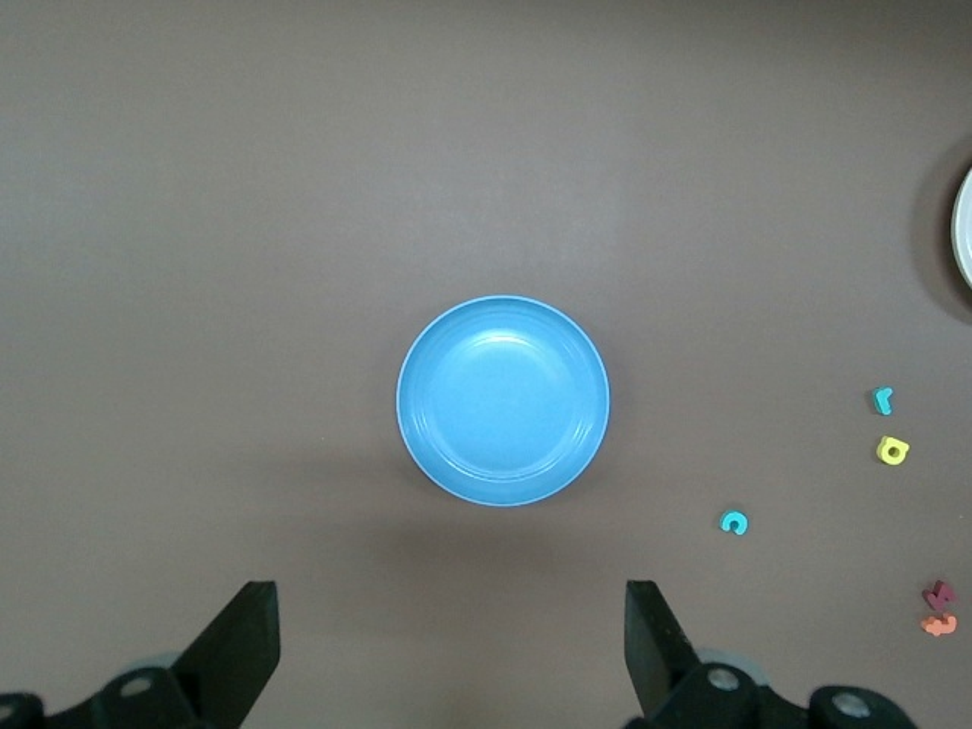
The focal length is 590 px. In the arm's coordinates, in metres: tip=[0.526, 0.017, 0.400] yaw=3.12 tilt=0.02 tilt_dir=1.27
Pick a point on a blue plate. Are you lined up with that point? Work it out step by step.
Blue plate: at (504, 395)
Going straight down, the gripper lands at: (482, 391)
Offset right in the picture ≈ 0.021 m
Offset up in the picture ≈ -0.004 m
Picture right, in the arm's axes = (cos(yaw), sin(yaw)) = (cos(3.12), sin(3.12)) = (-1.000, 0.022)
Picture up, in the arm's axes = (-sin(yaw), cos(yaw)) = (-0.022, -1.000)
Move = offset right × picture right + offset up × picture up = 0.021 × (-1.000, 0.022) + (-0.004) × (-0.022, -1.000) = (-0.021, 0.004) m
New position = tip + move = (0.526, 0.017) + (-0.021, 0.004) = (0.505, 0.021) m
Length of the move = √((-0.021)² + 0.004²) = 0.021 m
Lined up (within 0.02 m)? 0.021 ≥ 0.02, so no
